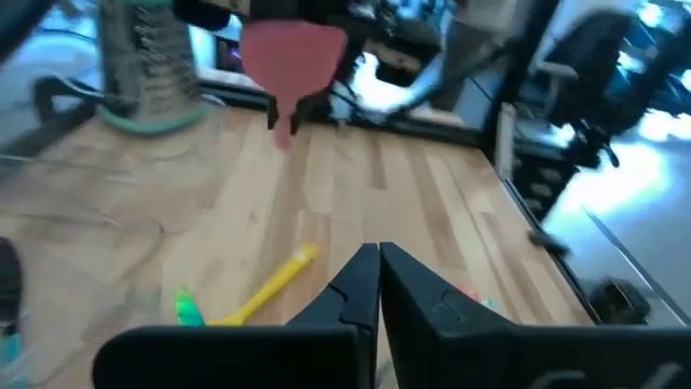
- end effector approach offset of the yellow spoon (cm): 25.5
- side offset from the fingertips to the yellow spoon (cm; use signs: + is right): -5.6
